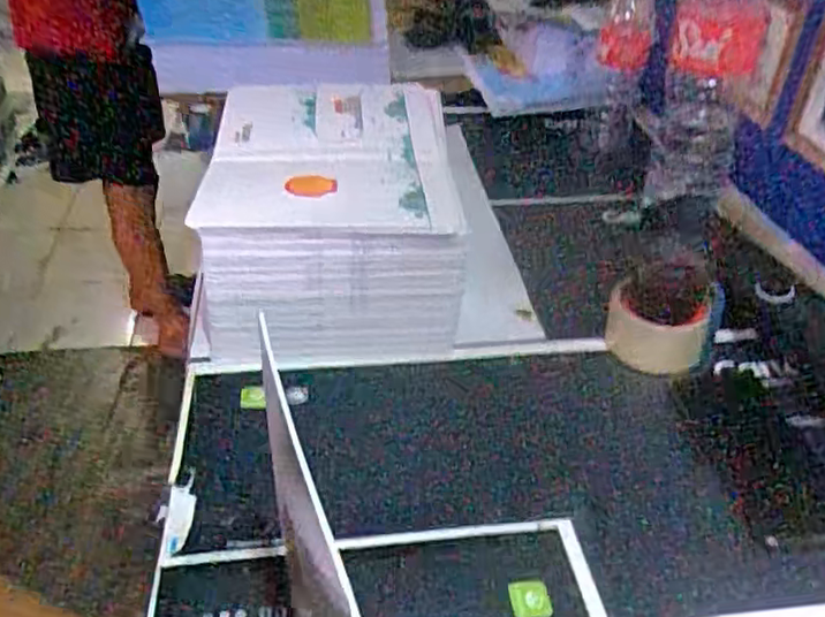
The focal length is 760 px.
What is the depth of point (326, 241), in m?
0.683
